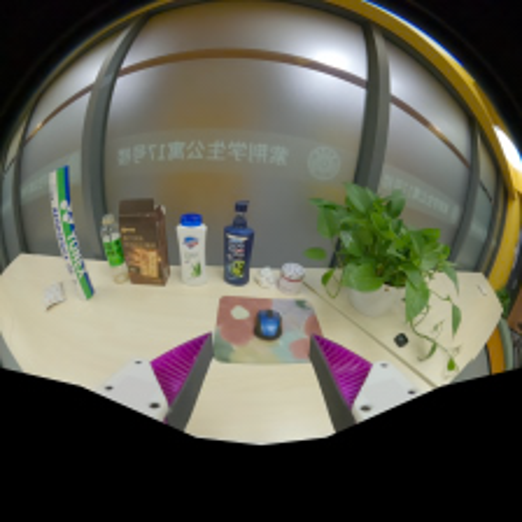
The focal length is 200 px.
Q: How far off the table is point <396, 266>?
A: About 0.202 meters
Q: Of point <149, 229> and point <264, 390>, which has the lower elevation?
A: Point <264, 390>
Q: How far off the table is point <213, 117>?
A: About 0.480 meters
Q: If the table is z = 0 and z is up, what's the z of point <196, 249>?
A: About 0.118 meters
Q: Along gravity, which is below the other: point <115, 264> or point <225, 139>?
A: Point <115, 264>
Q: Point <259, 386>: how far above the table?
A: About 0.000 meters
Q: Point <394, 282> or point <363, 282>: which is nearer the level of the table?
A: Point <394, 282>
